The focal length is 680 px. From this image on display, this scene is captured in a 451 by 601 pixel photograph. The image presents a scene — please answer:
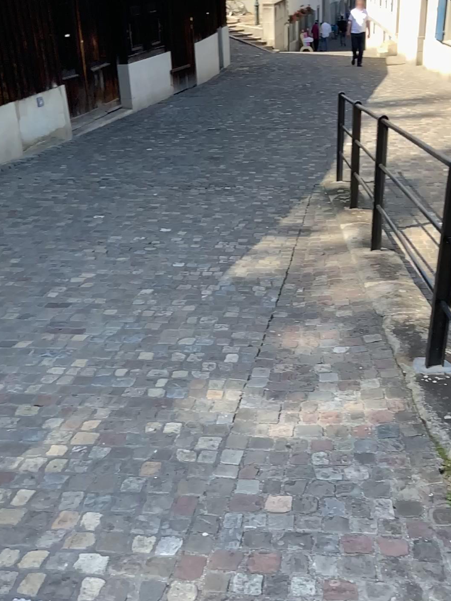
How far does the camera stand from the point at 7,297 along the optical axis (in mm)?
4641

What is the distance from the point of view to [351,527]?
2.21 metres

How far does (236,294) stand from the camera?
14.6 feet

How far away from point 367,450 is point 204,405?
790mm

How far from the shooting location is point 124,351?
3.67 meters

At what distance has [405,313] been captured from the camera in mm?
3925

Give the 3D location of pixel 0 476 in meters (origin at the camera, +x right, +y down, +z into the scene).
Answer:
(-0.86, 0.67, 2.61)

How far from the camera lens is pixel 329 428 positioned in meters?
2.82

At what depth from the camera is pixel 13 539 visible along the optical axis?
7.37 ft

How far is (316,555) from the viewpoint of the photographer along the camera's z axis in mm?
2093

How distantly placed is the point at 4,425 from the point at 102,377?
21.9 inches

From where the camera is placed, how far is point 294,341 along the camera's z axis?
3.69m

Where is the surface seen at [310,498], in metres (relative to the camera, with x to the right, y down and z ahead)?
(0.30, 0.70, 2.37)

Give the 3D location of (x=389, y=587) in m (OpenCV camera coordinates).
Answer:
(0.48, 0.85, 1.95)

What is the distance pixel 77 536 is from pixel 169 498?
1.14 feet

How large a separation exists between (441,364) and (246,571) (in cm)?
160
